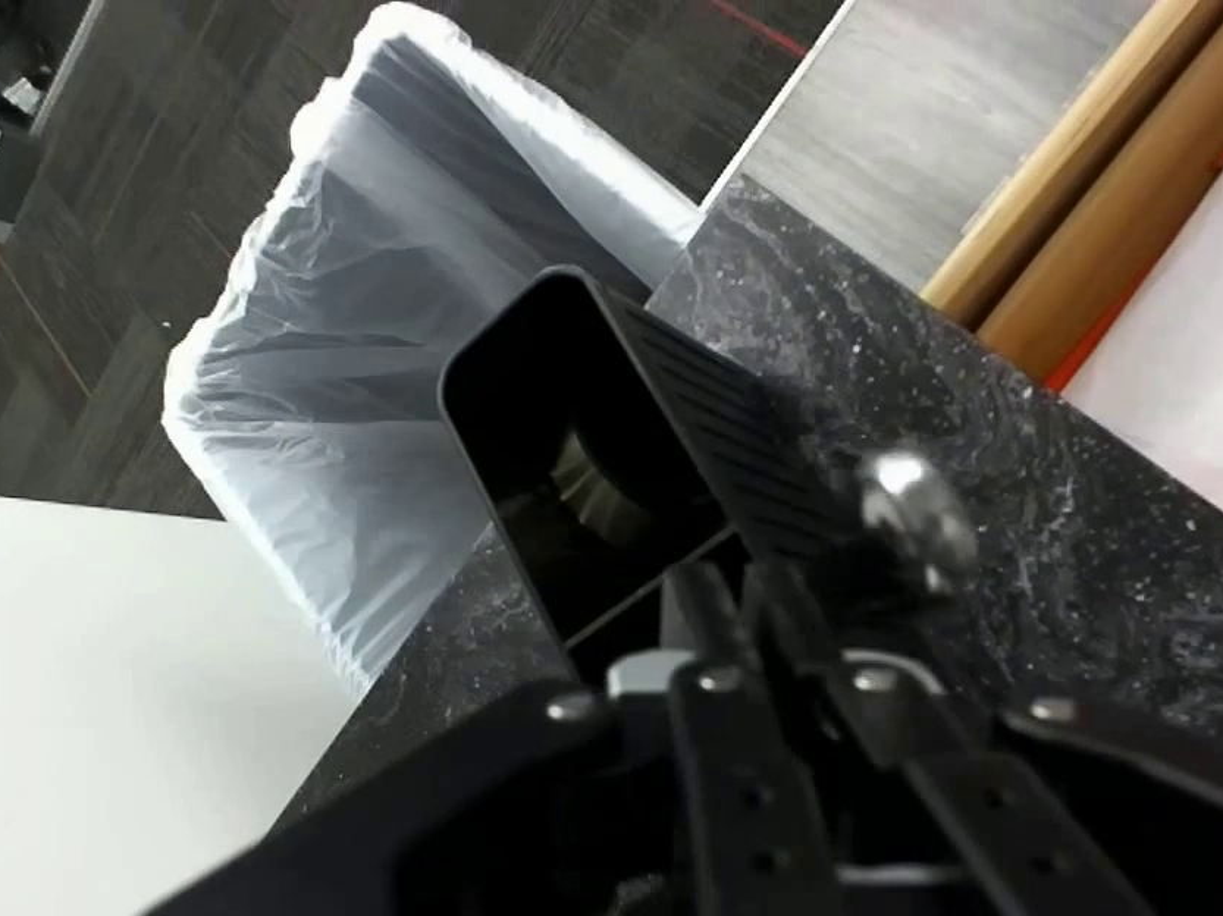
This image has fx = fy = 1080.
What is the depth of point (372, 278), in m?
0.851
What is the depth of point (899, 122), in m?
1.273
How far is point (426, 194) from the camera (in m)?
0.837
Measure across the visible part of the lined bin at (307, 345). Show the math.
Real span ≈ 36.9 cm
Opposite edges: (243, 535), (551, 93)
Span in pixels = sqrt((551 - 243)^2 + (535 - 93)^2) = 539 px
